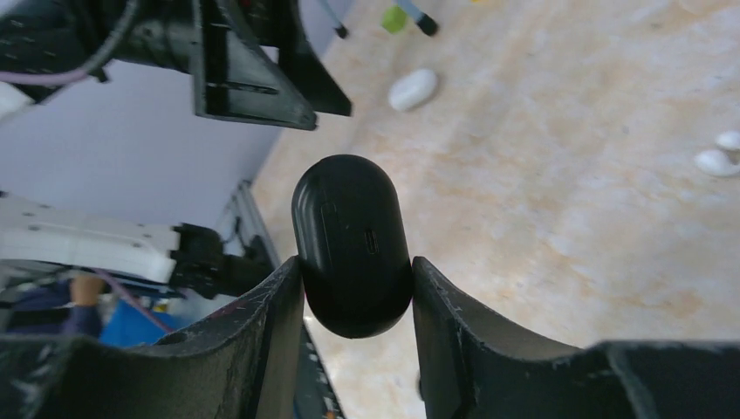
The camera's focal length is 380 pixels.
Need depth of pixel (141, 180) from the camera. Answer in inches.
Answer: The depth is 29.3 inches.
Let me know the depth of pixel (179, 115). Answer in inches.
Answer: Around 28.2 inches.
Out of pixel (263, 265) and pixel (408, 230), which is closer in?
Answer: pixel (408, 230)
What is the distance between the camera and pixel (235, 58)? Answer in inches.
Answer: The camera is 10.2 inches from pixel (235, 58).
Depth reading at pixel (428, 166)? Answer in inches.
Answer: Its depth is about 16.3 inches.
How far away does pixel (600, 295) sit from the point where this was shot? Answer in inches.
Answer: Its depth is about 9.9 inches.
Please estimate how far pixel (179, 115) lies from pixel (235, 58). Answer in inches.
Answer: About 21.2 inches apart.
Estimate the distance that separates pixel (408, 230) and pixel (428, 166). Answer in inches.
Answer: Roughly 2.9 inches.
